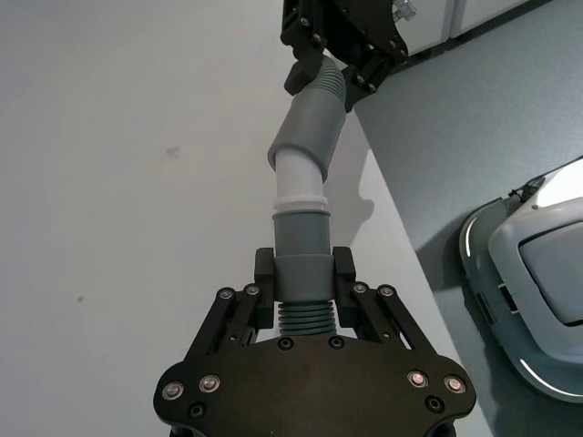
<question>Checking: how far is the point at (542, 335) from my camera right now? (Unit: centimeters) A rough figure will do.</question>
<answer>75 cm</answer>
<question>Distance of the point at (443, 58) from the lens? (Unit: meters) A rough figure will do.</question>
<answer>1.27 m</answer>
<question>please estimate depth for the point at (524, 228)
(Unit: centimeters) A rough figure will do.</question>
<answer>73 cm</answer>
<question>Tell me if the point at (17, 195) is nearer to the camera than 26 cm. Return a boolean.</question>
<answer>false</answer>
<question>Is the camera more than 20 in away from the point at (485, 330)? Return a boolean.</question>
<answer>true</answer>
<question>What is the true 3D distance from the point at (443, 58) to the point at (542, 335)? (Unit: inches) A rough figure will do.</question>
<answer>38 in</answer>
